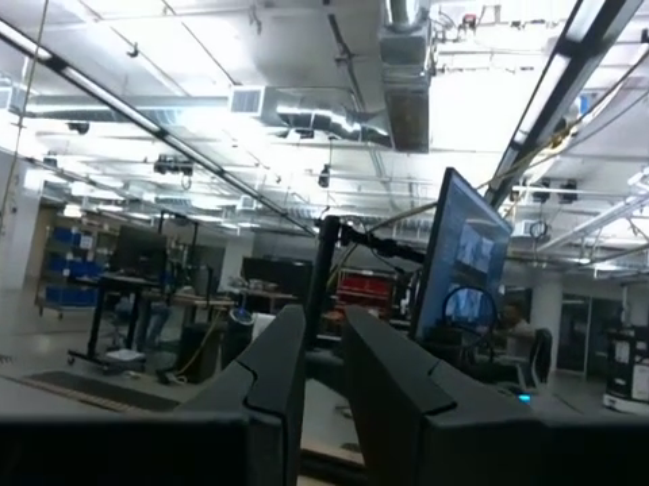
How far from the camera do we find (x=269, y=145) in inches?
203.23

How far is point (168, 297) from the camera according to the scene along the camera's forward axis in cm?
459.2

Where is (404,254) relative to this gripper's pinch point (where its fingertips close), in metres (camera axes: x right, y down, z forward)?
(0.240, 0.015, 1.247)

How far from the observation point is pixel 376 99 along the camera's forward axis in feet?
13.182

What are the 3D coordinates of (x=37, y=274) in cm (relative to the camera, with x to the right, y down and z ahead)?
(-379.0, 41.8, 541.8)

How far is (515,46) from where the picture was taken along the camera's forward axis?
303.2cm

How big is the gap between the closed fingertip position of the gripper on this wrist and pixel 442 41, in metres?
3.309

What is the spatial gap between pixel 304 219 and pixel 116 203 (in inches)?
102.96

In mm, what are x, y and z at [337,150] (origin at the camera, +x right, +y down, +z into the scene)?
(136, -1087, 5190)

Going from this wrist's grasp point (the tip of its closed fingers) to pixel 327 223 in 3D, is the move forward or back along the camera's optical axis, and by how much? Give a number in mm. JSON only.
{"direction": "forward", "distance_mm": 1158}

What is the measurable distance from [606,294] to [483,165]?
6.968 feet

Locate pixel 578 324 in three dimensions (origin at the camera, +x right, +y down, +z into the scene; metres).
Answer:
(2.866, 0.932, 5.217)

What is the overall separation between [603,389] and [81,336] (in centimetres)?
599.1

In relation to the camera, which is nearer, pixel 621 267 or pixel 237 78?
pixel 237 78

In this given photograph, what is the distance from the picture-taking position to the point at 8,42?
94.13 inches

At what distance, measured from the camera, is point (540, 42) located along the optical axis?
296.8 centimetres

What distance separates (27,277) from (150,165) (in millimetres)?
2180

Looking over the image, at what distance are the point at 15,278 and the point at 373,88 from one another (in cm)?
488.7

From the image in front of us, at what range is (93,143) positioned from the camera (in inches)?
216.99

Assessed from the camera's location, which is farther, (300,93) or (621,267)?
(621,267)

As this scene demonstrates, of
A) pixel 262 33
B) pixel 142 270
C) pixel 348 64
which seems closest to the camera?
pixel 262 33

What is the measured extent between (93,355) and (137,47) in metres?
2.950

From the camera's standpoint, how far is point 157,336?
15.995 feet

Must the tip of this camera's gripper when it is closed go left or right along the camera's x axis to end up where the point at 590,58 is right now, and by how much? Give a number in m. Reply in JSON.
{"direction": "right", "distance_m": 1.204}

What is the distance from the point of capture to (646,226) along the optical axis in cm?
513.4

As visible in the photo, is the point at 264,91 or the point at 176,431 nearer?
the point at 176,431

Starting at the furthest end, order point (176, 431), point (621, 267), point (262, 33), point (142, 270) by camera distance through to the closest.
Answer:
point (621, 267) > point (142, 270) > point (262, 33) > point (176, 431)
